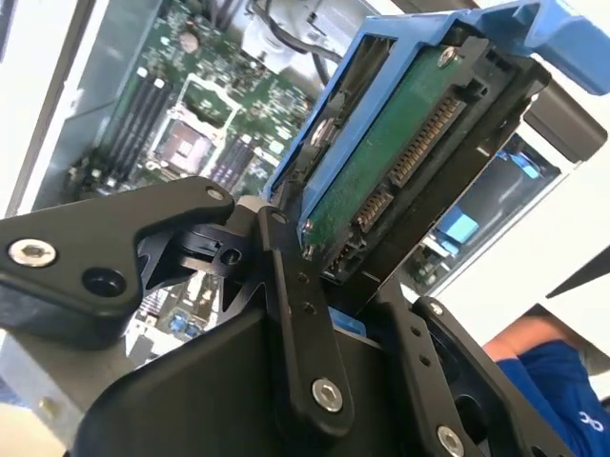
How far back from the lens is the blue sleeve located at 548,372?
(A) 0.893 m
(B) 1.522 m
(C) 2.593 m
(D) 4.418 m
(A) 0.893 m
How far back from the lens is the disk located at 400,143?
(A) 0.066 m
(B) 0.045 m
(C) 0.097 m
(C) 0.097 m
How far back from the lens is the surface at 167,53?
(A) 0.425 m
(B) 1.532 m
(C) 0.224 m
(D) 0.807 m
(A) 0.425 m
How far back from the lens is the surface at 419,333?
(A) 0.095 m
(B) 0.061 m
(A) 0.095 m
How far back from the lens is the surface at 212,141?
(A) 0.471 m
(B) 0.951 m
(A) 0.471 m
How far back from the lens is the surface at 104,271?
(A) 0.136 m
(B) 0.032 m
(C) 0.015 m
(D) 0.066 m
(D) 0.066 m
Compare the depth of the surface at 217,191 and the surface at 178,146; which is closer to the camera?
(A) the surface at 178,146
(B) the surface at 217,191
(B) the surface at 217,191
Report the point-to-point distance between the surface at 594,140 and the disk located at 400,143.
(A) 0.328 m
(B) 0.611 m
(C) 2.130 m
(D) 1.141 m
(A) 0.328 m
